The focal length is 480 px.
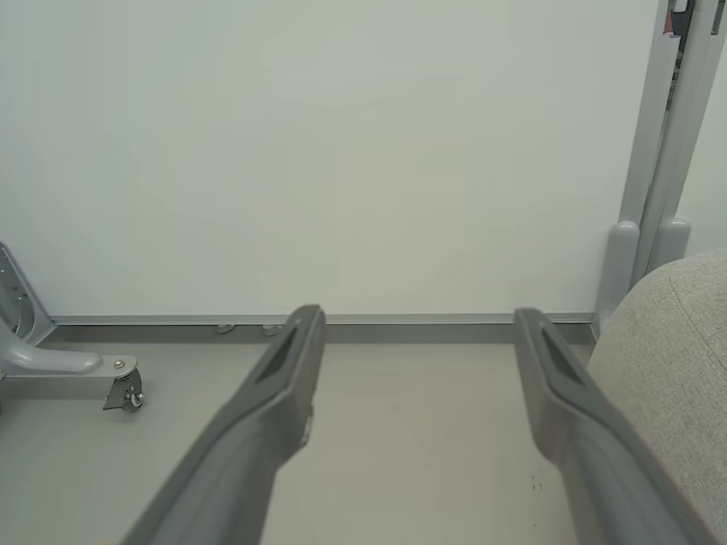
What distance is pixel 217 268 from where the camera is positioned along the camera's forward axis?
2.537ft

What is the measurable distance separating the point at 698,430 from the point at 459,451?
1.274 ft

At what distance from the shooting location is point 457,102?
0.585 m

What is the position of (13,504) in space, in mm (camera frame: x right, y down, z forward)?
(-470, 314, 654)

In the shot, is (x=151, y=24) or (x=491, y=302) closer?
(x=151, y=24)

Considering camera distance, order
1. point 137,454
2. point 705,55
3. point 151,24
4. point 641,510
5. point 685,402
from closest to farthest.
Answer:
point 641,510 < point 685,402 < point 705,55 < point 151,24 < point 137,454

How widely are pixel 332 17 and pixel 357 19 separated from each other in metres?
0.029

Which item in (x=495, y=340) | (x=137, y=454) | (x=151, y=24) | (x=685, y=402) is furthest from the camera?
(x=495, y=340)

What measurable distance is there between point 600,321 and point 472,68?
40.8cm

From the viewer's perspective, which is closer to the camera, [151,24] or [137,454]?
[151,24]

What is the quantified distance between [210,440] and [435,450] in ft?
1.997

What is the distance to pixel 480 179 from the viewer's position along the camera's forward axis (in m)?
0.631

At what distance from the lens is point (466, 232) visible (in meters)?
0.675

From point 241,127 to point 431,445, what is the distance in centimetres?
49.7

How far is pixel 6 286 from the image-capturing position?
2.670ft

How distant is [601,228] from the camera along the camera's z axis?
641 mm

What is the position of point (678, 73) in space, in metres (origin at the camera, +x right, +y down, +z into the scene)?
(0.376, -0.239, 0.535)

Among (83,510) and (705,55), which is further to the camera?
(83,510)

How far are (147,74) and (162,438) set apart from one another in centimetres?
50.6

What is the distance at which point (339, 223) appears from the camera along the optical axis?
2.285 ft

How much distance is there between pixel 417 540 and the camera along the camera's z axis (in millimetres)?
535

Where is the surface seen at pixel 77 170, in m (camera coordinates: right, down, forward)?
(-0.410, -0.147, 0.712)

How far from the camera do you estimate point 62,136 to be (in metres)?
0.687
